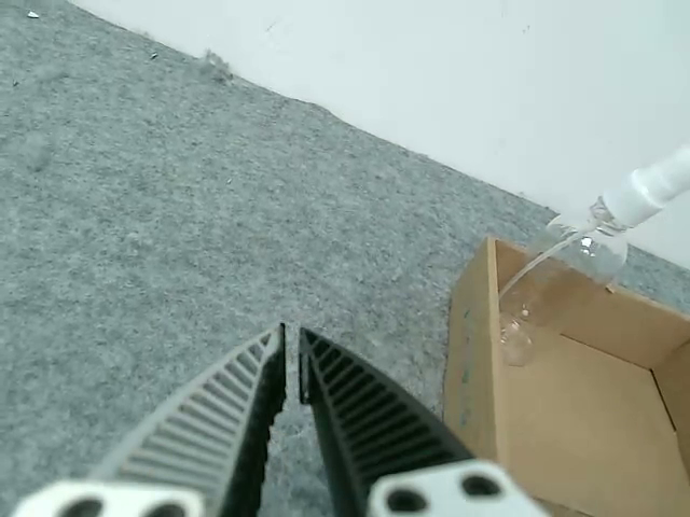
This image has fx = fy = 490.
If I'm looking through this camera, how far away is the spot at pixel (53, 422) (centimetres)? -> Somewhere near 20.7 centimetres.
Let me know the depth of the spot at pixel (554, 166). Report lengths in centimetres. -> It's roughly 41.6 centimetres from the lens.
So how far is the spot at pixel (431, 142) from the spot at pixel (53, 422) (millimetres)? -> 352 millimetres
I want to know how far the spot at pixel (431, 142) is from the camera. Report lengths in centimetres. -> Roughly 43.5 centimetres.
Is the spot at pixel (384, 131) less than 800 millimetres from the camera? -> Yes.
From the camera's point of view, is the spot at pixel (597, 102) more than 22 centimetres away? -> Yes.
